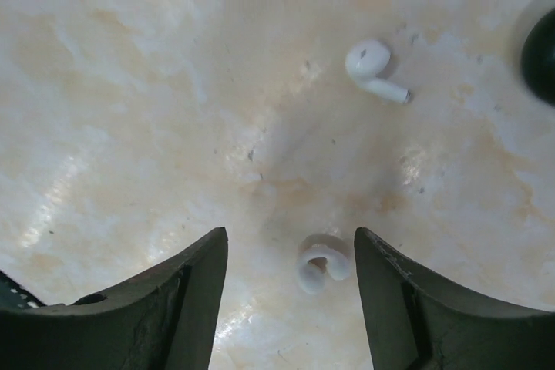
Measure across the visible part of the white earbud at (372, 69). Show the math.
Actual size ≈ 2.6 cm
Endpoints: (359, 43), (387, 99)
Size in pixels = √((387 − 359)² + (99 − 43)²) = 63 px
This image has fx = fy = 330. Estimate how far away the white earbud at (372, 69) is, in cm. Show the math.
Depth = focal length × actual size ÷ size in pixels = 330 × 2.6 ÷ 63 = 13.6 cm
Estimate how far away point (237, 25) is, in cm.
14.4
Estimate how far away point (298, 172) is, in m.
0.163
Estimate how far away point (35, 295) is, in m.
0.217
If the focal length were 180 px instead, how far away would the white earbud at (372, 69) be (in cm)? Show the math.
Depth = focal length × actual size ÷ size in pixels = 180 × 2.6 ÷ 63 = 7.4 cm
